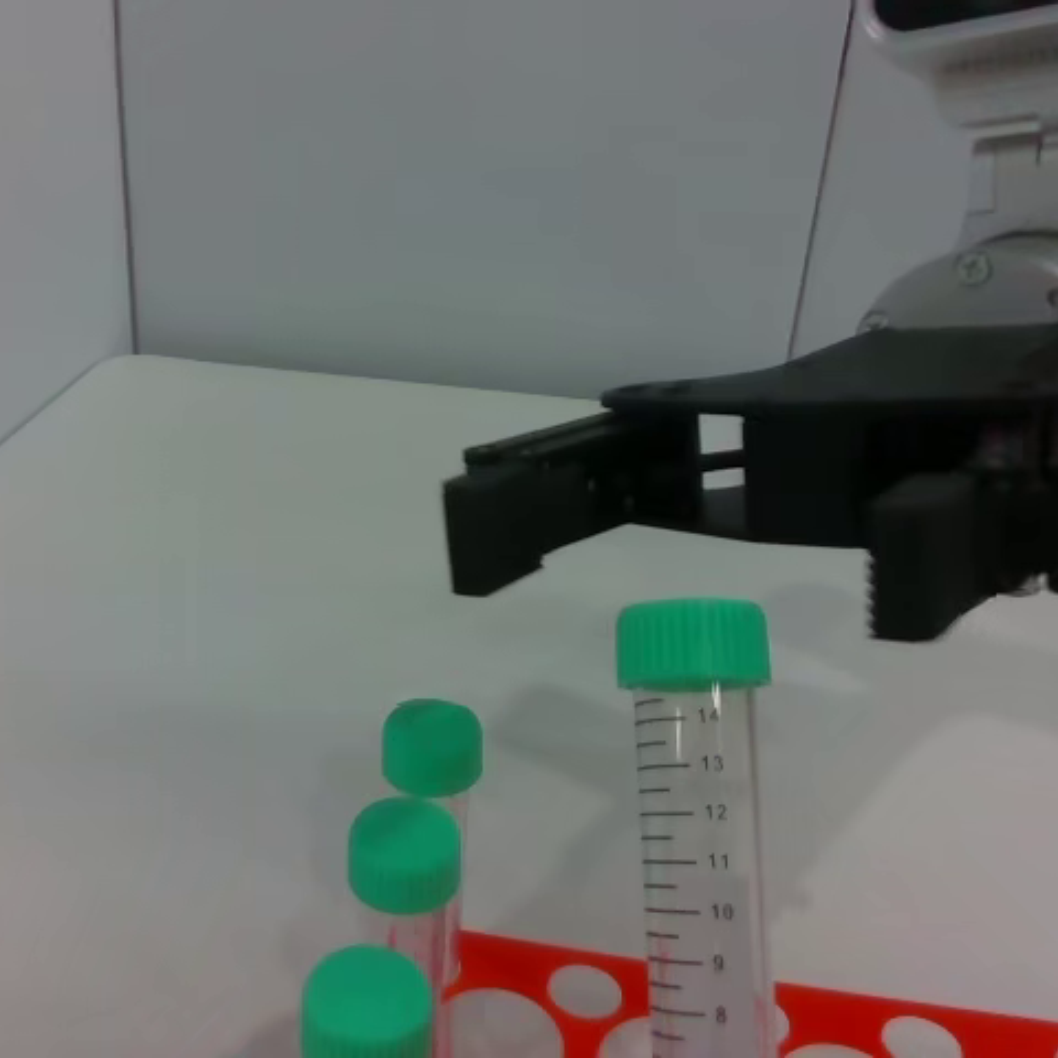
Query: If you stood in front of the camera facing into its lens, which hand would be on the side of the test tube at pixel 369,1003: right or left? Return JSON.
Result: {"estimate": "right"}
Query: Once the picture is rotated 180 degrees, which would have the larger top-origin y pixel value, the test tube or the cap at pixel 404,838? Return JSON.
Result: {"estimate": "the cap"}
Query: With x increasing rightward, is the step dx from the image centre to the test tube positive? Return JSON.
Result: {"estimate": "no"}
